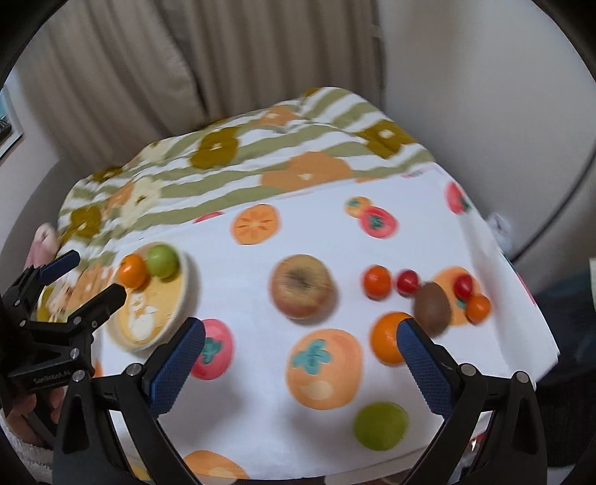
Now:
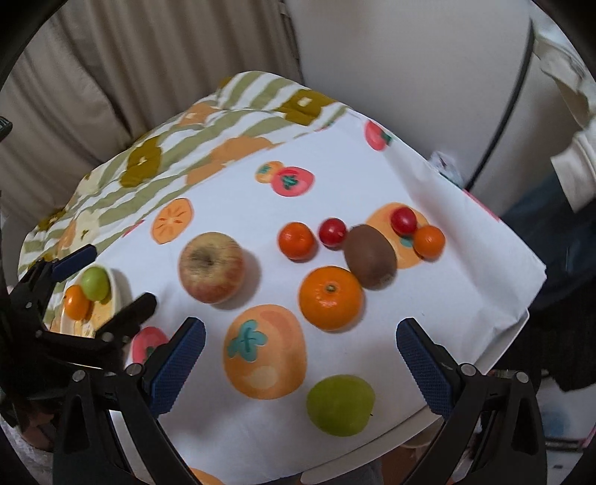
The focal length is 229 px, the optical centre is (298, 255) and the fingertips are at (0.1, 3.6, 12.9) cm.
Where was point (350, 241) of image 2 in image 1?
[421, 295]
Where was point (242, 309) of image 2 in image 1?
[315, 328]
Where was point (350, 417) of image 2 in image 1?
[385, 437]
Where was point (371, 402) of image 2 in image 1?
[404, 428]
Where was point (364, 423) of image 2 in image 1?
[395, 443]
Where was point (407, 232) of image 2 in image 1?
[464, 296]
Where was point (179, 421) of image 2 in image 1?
[228, 417]
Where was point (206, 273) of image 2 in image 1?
[300, 293]
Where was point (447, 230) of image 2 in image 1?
[495, 302]
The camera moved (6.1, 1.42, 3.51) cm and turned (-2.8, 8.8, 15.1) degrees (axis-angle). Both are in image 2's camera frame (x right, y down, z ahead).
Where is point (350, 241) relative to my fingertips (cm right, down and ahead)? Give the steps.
Match in image 1: (421, 295)
Lens distortion: too large to triangulate
Depth by eye ≈ 22.1 cm
Right of the camera = (x − centre x) × depth ÷ focal length = (350 − 298) × 22.1 ÷ 229 = 5.0 cm
Down from the camera = (y − centre y) × depth ÷ focal length = (241 − 255) × 22.1 ÷ 229 = -1.4 cm
Offset = (right, down, depth) − fingertips = (5.0, -1.4, 22.1) − (0.1, 3.6, 12.9) = (4.9, -5.0, 9.2) cm
Between the fingers? no
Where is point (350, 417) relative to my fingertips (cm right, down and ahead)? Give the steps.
Match in image 1: (385, 437)
Lens distortion: too large to triangulate
Depth by eye ≈ 13.6 cm
Right of the camera ≈ 3.9 cm
Down from the camera ≈ 12.1 cm
Offset = (right, down, depth) − fingertips = (3.9, 12.1, 13.6) − (0.1, 3.6, 12.9) = (3.8, 8.5, 0.7) cm
Between the fingers? no
